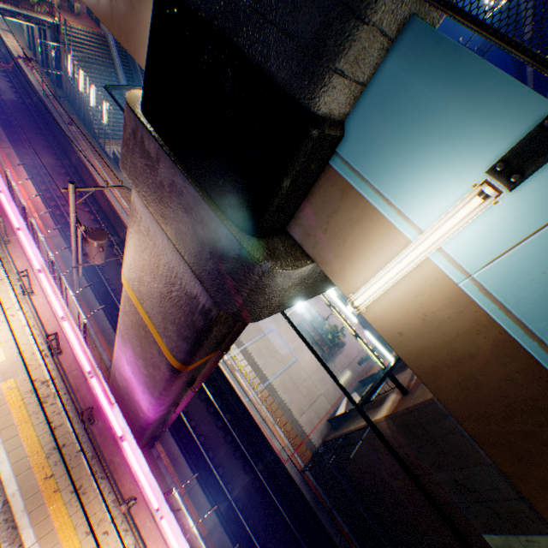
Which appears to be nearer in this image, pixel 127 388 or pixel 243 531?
pixel 127 388

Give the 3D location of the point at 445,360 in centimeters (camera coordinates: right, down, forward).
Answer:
(192, 96, 306)

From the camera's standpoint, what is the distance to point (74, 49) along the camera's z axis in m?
26.4

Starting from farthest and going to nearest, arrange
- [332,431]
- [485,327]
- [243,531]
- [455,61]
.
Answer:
[332,431]
[243,531]
[485,327]
[455,61]

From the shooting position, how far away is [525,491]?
9.46 feet

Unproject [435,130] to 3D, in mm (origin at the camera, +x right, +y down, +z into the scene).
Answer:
(1485, -1320, 2521)

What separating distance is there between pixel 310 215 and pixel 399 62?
1782 mm

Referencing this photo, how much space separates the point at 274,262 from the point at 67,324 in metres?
9.77

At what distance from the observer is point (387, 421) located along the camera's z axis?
47.5ft

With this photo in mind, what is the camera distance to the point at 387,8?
7.18ft

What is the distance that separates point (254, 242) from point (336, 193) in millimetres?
1204

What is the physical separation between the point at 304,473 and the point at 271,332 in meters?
9.45

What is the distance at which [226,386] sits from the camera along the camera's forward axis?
728 inches

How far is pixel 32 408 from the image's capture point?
8555mm

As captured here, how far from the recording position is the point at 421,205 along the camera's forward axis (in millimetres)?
2764

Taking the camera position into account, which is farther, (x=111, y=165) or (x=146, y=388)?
(x=111, y=165)

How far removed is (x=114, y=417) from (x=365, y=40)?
10.8 m

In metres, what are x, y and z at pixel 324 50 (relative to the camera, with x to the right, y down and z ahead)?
(0.44, -1.94, 2.38)

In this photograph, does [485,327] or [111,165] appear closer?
[485,327]

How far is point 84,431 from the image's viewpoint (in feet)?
28.7

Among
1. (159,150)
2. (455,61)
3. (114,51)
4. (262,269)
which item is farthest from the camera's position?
(114,51)

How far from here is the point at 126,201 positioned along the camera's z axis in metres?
24.0

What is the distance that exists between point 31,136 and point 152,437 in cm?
2911
